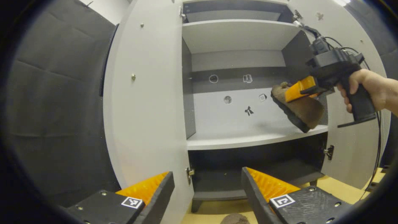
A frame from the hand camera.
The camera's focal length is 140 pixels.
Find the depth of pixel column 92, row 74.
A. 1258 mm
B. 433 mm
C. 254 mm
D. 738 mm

D

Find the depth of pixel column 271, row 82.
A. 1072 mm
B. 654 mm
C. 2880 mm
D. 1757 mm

B

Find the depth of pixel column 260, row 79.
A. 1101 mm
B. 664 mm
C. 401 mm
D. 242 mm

B

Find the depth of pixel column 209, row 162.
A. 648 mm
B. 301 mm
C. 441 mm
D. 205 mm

A

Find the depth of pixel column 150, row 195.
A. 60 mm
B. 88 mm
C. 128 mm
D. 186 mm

B

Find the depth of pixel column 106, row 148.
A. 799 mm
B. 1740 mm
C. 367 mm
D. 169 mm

A

